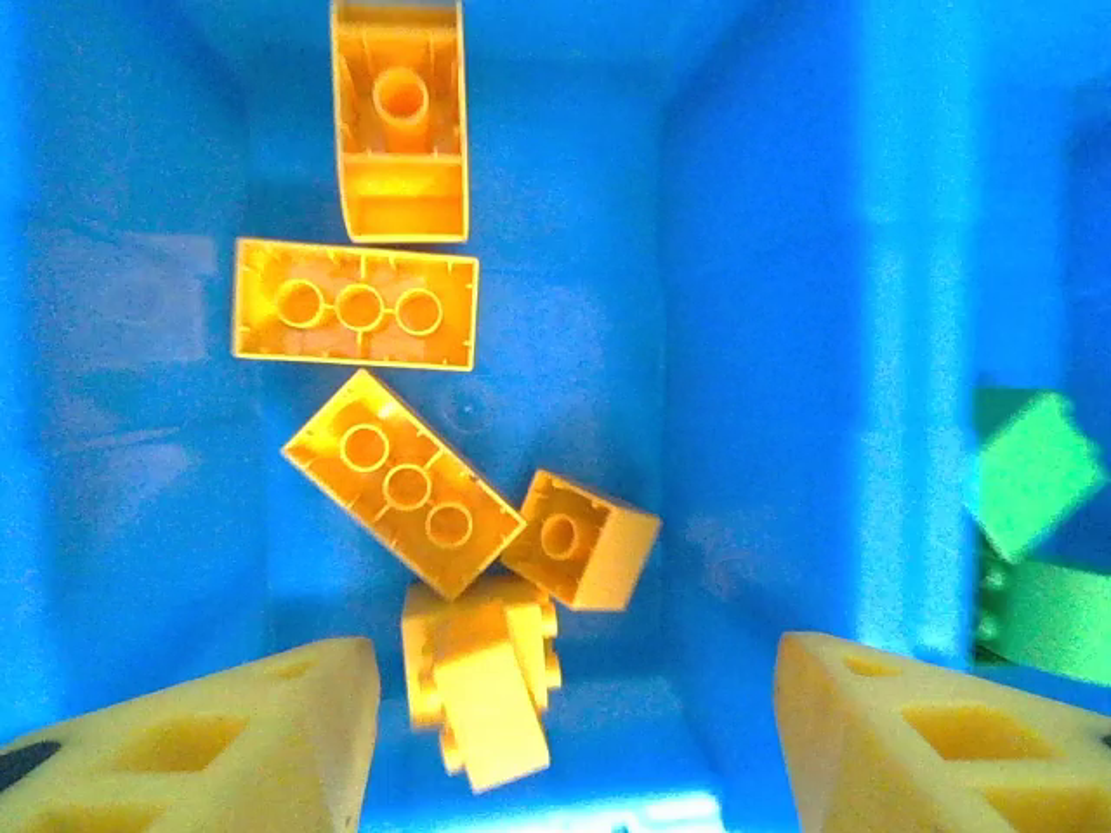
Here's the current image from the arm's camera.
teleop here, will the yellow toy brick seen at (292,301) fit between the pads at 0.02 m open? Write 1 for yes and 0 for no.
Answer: 0
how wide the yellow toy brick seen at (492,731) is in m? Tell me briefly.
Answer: My estimate is 0.020 m.
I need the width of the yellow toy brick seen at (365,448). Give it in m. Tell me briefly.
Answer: About 0.031 m.
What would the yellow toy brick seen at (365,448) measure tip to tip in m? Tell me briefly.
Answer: 0.063 m, roughly.
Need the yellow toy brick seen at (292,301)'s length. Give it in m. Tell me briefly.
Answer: Somewhere around 0.063 m.
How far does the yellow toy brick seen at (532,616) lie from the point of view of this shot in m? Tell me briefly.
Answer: Its depth is about 0.188 m.
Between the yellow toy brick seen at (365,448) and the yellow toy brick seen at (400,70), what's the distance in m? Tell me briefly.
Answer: approx 0.098 m
